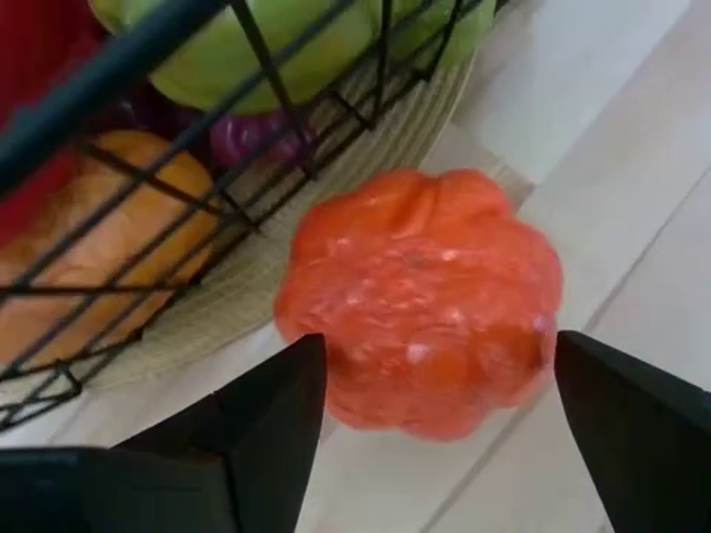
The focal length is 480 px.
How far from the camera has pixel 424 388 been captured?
0.112 meters

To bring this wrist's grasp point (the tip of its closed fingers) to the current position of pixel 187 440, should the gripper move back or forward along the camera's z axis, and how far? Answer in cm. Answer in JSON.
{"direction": "back", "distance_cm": 4.6}

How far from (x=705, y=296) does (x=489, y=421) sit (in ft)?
0.285

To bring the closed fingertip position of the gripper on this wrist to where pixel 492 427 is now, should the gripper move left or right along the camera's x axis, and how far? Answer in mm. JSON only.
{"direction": "right", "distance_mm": 27}

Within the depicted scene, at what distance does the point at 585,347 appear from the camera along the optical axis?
9.1cm

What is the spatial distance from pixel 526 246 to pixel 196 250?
0.096 m

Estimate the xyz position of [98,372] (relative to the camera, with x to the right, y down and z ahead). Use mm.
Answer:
(-93, 39, 182)

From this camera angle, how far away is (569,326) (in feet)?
0.529

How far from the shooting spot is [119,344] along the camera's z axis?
0.170m

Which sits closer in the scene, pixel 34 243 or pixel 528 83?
pixel 34 243

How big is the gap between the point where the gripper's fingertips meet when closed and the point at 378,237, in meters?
0.033

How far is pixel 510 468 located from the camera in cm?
15.6

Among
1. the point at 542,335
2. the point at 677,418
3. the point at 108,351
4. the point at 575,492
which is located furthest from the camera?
the point at 108,351

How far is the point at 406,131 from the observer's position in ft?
0.593

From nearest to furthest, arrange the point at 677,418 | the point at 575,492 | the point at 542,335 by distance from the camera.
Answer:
the point at 677,418
the point at 542,335
the point at 575,492

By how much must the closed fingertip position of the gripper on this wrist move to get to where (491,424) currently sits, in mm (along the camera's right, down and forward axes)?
(27, 34, 52)

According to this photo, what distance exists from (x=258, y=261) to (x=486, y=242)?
0.094 m

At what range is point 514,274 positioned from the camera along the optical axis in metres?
0.114

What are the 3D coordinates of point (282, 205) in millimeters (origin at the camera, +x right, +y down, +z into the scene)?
(-26, -22, 179)

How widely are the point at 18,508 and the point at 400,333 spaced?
83mm

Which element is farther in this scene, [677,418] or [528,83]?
[528,83]

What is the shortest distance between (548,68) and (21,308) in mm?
190

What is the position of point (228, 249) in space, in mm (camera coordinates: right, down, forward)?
(-46, -6, 179)

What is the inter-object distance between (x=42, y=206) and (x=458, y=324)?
106 millimetres

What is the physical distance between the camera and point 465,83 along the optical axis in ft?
0.590

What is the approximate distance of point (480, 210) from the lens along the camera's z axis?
12.0 centimetres

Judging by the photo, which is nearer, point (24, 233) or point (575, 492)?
point (24, 233)
